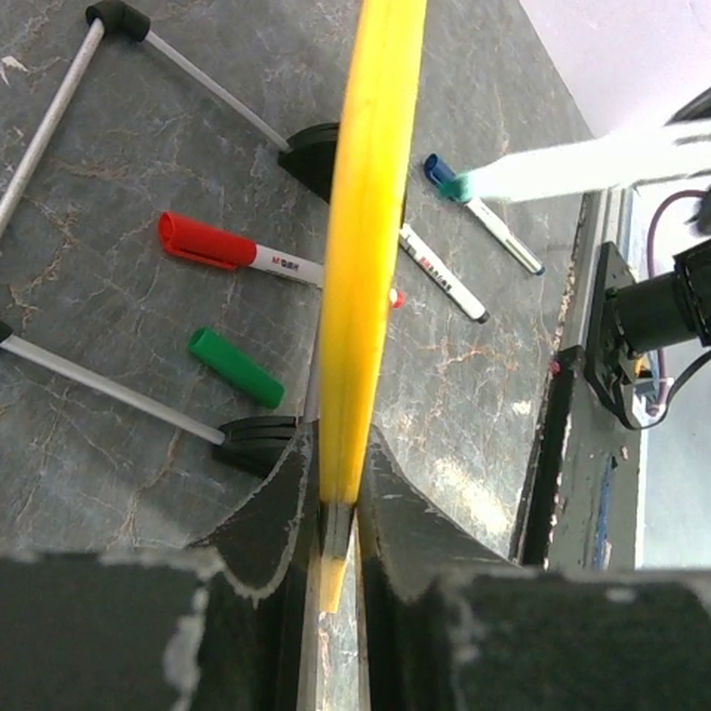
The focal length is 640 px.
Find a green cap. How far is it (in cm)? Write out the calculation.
Position in the image: (214, 348)
Edge pixels: (193, 335), (281, 401)
Size in pixels = √((281 − 193)² + (401 − 335)²) = 110 px
Real size ≈ 4.5 cm
Distance = focal length × real size ÷ size in pixels = 640 × 4.5 ÷ 110 = 26.2 cm
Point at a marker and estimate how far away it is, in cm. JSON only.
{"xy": [519, 248], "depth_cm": 47.5}
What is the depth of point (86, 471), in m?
0.20
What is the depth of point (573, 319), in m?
0.54
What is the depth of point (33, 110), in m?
0.22
